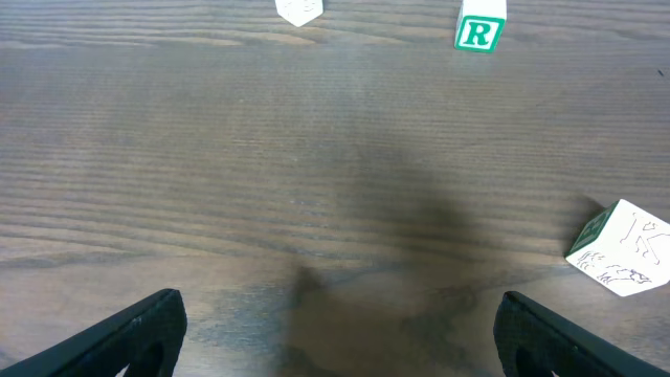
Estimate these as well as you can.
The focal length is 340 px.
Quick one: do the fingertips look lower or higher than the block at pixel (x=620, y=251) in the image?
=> Lower
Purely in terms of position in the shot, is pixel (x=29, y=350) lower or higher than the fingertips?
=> Lower
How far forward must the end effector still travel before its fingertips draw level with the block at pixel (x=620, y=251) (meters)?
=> Approx. 0.055 m
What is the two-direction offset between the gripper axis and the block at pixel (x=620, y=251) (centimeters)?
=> 13.0 cm right, then 2.2 cm down
